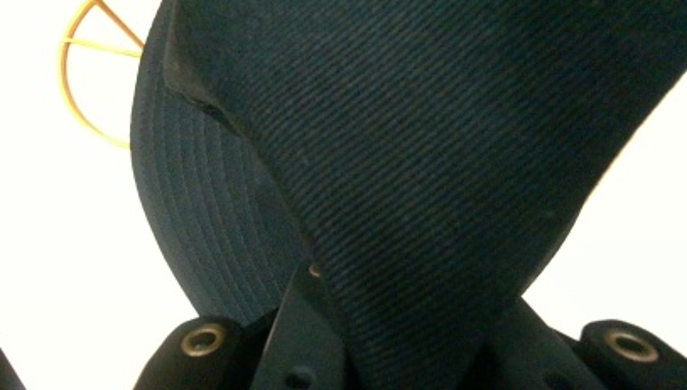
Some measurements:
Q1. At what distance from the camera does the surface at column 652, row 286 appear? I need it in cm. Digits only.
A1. 29.1

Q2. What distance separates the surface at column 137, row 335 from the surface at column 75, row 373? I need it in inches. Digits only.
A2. 2.1

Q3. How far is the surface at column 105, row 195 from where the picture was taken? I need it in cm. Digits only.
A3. 29.8

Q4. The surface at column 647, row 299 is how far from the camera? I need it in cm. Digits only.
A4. 29.0

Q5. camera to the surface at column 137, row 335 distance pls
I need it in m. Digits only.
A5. 0.283

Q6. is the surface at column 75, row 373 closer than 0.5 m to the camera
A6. yes

